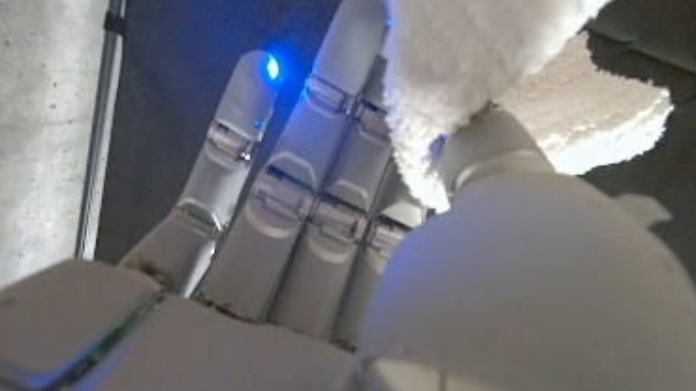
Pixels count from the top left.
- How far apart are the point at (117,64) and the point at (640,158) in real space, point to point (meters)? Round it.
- approx. 0.72 meters
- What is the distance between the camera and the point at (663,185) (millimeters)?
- approx. 542 millimeters
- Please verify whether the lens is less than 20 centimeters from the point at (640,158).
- no
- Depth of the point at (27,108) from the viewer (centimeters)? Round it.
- approx. 58 centimeters
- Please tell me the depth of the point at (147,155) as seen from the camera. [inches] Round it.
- approx. 26 inches
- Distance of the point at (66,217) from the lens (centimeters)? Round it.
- approx. 71 centimeters
